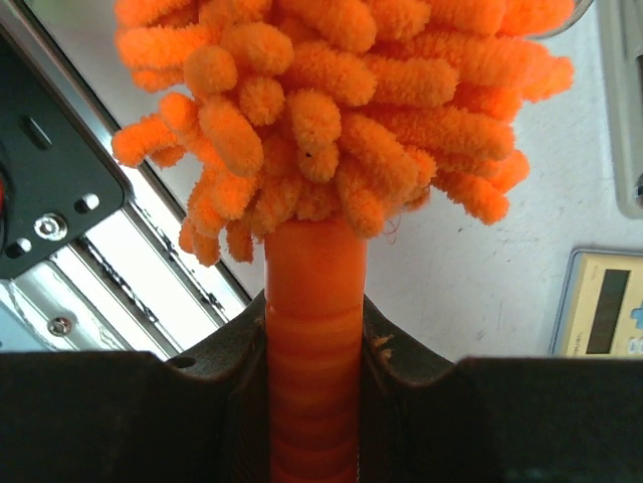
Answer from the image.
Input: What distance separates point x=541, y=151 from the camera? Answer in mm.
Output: 246 millimeters.
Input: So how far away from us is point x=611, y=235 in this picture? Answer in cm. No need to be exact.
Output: 27 centimeters.
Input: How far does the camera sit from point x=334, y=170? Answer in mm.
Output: 75 millimeters.
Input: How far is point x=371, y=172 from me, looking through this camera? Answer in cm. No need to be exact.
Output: 7 centimeters.
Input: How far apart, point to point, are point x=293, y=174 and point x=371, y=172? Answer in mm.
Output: 15 millimeters.
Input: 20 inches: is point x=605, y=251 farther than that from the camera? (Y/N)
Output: N.
